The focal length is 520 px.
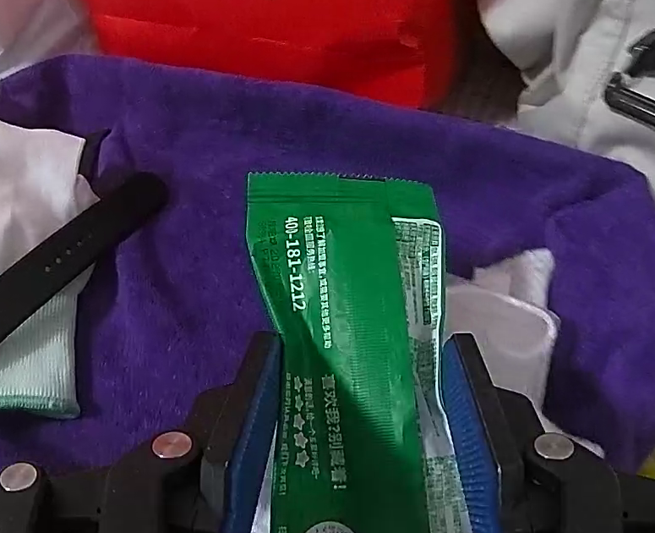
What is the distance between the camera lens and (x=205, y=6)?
0.23 meters

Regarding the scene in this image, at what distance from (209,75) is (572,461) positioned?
0.24 m

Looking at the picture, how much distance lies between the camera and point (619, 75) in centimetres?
17.2

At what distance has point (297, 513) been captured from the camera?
108 millimetres

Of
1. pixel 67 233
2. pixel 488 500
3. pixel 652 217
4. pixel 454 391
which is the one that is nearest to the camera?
pixel 488 500

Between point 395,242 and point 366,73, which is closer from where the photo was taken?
point 395,242

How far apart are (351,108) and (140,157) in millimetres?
117

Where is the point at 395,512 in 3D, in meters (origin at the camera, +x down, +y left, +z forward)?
(0.057, -0.015, 0.110)

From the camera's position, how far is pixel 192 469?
7.8 cm

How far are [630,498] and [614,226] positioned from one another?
134mm

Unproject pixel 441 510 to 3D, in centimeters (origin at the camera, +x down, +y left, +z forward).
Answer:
(5.7, -2.5, 11.0)

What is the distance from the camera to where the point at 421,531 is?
0.11 m

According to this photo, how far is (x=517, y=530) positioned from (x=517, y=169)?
168 mm

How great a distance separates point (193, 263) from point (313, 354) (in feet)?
0.37

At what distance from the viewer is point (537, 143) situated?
0.20m

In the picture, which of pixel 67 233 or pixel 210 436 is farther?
pixel 67 233

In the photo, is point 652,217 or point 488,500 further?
point 652,217

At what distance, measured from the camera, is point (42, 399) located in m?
0.17

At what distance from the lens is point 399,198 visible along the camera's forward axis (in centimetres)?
14.6

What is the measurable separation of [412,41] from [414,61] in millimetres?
11

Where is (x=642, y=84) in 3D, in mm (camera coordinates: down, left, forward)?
(-69, -123, 167)

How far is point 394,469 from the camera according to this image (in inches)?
4.46

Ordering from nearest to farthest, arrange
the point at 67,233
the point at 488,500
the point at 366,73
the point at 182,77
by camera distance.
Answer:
the point at 488,500 → the point at 67,233 → the point at 366,73 → the point at 182,77
